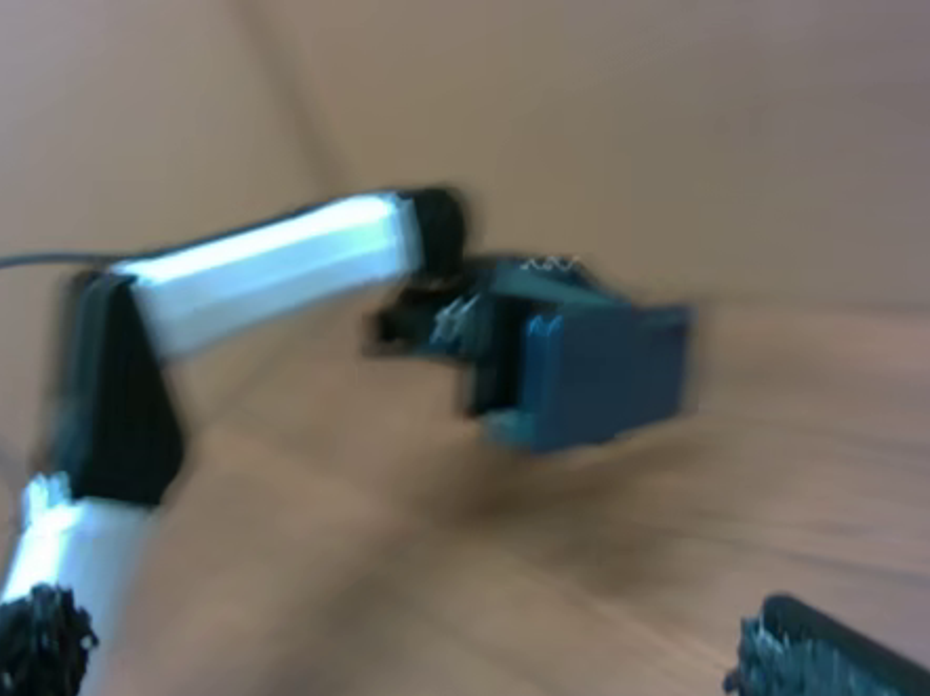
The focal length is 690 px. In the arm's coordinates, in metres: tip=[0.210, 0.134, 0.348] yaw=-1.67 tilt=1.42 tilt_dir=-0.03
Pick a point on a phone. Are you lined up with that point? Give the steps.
Phone: pixel (611, 377)
Spot straight below the gripper: below the image
Offset right in the image ~ 0.039 m
Offset up in the image ~ 0.253 m
Image right, in the arm's axes = (cos(yaw), sin(yaw)) = (cos(-1.67), sin(-1.67)) = (-0.099, -0.995)
Image up, in the arm's axes = (-sin(yaw), cos(yaw)) = (0.995, -0.099)
Move = offset right * image right + offset up * image up = 0.039 * (-0.099, -0.995) + 0.253 * (0.995, -0.099) = (0.248, -0.064) m
Goal = tip + move = (0.210, 0.134) + (0.248, -0.064) = (0.458, 0.070) m
Length of the move = sqrt(0.248**2 + (-0.064)**2) = 0.256 m
Lined up (within 0.02 m)? 0.256 >= 0.02, so no
